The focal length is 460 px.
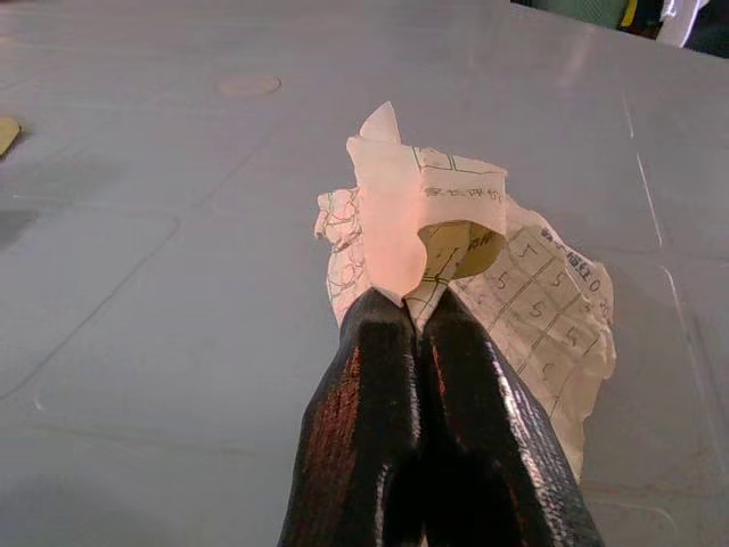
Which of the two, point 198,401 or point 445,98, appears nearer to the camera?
point 198,401

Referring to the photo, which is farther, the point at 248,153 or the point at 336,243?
the point at 248,153

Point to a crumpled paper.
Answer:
(478,275)

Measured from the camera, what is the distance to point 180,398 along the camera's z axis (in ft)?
0.44

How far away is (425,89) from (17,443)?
30.0cm

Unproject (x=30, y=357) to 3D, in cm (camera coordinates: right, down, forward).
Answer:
(-10.4, 2.9, 14.5)

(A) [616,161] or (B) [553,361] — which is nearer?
(B) [553,361]

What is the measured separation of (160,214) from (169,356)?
0.08 metres

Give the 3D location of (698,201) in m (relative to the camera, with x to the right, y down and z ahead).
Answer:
(0.158, -0.031, 0.218)

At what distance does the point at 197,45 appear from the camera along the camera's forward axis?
39.7cm

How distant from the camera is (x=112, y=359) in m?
0.14

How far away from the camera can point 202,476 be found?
0.12 m

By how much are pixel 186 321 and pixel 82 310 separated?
3.8 cm

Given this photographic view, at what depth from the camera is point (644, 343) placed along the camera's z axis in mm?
144

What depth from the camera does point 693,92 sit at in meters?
0.34

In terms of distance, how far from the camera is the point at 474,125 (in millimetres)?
285

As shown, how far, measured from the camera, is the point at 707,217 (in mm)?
206

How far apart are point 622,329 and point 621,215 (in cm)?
7.6
